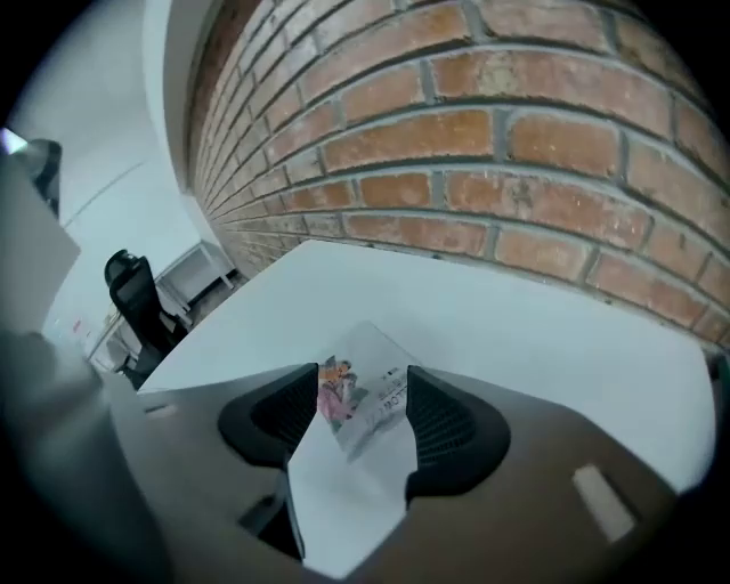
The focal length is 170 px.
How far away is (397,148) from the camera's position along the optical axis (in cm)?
15.8

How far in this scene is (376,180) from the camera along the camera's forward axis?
200 mm

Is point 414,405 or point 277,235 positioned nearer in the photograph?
point 414,405

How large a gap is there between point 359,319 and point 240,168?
0.567 metres

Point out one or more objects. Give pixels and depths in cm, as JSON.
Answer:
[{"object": "packet", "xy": [382, 403], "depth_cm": 10.8}]

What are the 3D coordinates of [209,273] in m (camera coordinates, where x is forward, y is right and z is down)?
(1.934, -2.192, -0.196)

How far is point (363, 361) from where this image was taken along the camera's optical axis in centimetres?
13.7

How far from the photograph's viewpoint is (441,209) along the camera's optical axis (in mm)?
176

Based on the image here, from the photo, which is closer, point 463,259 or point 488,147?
point 488,147

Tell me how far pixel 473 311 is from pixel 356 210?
0.212m

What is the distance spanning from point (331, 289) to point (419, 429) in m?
0.182

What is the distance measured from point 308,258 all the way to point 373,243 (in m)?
0.123

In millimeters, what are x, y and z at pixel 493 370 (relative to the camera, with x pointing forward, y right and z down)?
(105, 98, 63)

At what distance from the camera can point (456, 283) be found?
18.0 cm

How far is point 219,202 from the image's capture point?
72.9 centimetres

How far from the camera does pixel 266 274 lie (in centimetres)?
30.2

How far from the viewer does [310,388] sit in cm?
8.6

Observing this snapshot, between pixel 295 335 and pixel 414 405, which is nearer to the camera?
pixel 414 405
